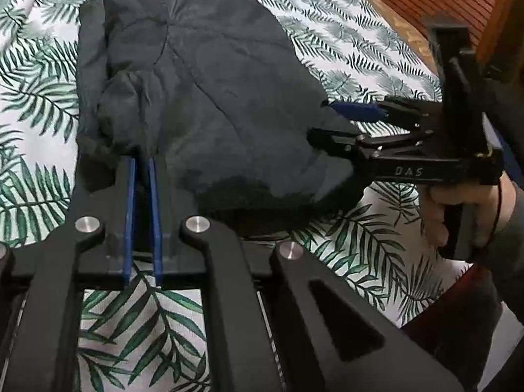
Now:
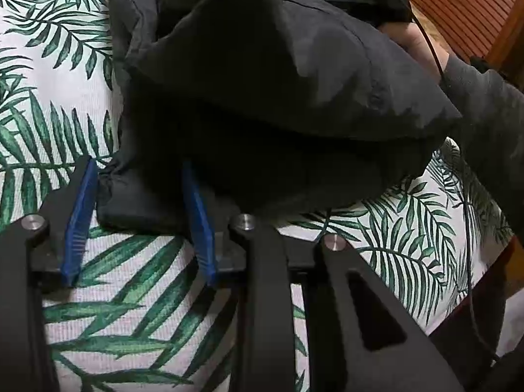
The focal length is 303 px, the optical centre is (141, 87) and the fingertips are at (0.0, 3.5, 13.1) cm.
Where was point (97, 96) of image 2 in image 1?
[70, 156]
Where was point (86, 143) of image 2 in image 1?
[61, 188]
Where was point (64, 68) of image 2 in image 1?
[48, 135]
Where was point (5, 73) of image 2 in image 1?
[4, 146]
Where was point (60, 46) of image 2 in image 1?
[45, 116]
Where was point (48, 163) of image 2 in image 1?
[34, 202]
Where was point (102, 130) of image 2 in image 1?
[73, 179]
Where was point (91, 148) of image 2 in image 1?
[64, 191]
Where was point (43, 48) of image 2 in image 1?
[31, 119]
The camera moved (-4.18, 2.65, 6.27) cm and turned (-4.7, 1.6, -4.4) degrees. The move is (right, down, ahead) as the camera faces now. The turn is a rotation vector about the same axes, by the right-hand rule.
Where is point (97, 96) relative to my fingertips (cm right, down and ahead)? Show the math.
Match in image 1: (70, 156)
Lens distortion: too large to triangulate
Estimated depth ≈ 17.0 cm
Right of the camera = (x - centre x) × depth / focal length = (97 - 141) × 17.0 / 303 = -2.5 cm
Down from the camera = (y - centre y) × depth / focal length = (96 - 87) × 17.0 / 303 = 0.5 cm
Offset = (right, down, depth) - fingertips = (-2.5, 0.5, 17.0) - (0.0, 3.5, 13.1) = (-2.5, -3.0, 3.9) cm
Between the fingers? no
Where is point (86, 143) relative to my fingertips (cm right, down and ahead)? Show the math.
Match in image 1: (61, 188)
Lens distortion: too large to triangulate
Estimated depth ≈ 13.7 cm
Right of the camera = (x - centre x) × depth / focal length = (86 - 141) × 13.7 / 303 = -2.5 cm
Down from the camera = (y - centre y) × depth / focal length = (143 - 87) × 13.7 / 303 = 2.5 cm
Offset = (right, down, depth) - fingertips = (-2.5, 2.5, 13.7) - (0.0, 3.5, 13.1) = (-2.5, -1.0, 0.6) cm
Between the fingers? maybe
